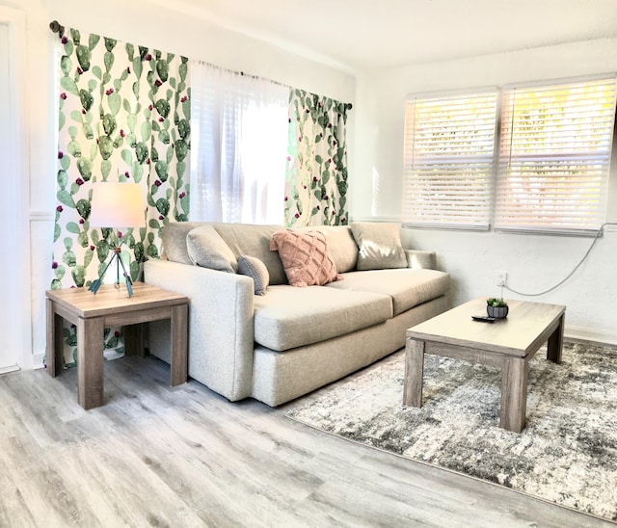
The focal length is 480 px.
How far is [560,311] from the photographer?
3.01 metres

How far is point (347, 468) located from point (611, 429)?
1.32 meters

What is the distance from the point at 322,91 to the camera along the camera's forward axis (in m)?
4.58

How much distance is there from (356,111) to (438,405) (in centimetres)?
338

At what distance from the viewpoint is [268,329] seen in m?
2.39

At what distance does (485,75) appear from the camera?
427 cm

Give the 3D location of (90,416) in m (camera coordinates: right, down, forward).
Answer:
(-1.04, 0.73, 2.29)

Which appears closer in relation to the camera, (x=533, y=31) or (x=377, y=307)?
(x=377, y=307)

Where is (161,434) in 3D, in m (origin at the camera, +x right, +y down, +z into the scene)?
(-0.65, 0.76, 2.14)

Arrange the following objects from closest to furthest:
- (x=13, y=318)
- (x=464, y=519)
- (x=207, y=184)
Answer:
(x=464, y=519) < (x=13, y=318) < (x=207, y=184)

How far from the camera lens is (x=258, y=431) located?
7.18ft

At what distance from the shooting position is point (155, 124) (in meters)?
3.22

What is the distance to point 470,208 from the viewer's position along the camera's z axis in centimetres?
442

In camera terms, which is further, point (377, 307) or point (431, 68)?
point (431, 68)

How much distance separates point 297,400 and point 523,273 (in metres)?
2.64

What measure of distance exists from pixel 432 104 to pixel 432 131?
0.25 m

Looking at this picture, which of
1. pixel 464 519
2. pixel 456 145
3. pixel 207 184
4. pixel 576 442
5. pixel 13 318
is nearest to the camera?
pixel 464 519

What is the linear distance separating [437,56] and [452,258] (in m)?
1.84

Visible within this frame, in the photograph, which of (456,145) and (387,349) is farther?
(456,145)

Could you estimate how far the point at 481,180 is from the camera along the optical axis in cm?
434

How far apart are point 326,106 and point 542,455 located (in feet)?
11.8

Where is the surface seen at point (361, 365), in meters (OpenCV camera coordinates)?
(0.32, 0.63, 2.97)

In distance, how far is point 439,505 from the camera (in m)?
1.67
